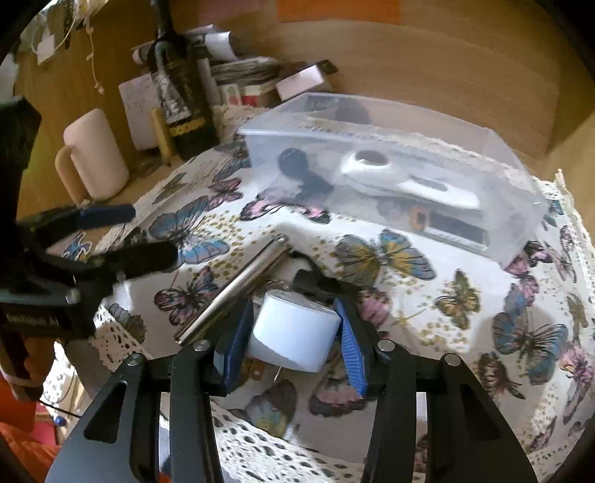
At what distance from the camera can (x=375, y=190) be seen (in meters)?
0.160

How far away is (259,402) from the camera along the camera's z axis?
0.102 meters

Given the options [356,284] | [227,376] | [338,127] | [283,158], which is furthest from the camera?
[338,127]

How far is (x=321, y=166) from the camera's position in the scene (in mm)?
164

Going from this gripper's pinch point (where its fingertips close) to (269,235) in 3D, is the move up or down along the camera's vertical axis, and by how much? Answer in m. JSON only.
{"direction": "up", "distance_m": 0.045}

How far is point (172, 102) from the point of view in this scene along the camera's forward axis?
24.3cm

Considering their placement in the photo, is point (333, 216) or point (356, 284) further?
point (333, 216)

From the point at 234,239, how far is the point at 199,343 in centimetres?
11.9

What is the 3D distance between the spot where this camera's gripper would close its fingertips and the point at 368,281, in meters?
0.056

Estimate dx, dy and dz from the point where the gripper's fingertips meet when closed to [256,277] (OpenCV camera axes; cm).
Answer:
(-2.5, -1.6, 2.3)

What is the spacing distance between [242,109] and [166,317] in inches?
12.07

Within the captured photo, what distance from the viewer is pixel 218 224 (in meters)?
0.200

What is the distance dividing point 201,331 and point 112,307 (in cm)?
9.6

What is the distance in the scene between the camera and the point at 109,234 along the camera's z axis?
214mm

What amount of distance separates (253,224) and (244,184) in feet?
0.214

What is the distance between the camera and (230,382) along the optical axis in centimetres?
6.7

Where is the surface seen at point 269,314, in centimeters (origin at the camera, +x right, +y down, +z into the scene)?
(-1.0, 2.8, 9.2)

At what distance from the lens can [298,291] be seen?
142mm

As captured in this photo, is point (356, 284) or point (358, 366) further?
point (356, 284)

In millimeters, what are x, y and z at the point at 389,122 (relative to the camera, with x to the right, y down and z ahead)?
(132, -168, 258)

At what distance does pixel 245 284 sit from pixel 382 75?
37.5cm

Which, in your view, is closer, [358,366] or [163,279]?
[358,366]

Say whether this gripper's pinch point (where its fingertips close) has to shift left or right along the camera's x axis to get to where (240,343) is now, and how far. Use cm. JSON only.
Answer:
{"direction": "left", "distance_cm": 2.2}

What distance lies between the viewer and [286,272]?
16.0 centimetres

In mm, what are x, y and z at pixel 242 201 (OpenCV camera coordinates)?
(-48, -44, 216)

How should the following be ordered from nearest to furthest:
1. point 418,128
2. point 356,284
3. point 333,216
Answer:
point 356,284, point 333,216, point 418,128

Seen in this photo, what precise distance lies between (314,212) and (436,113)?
0.201 m
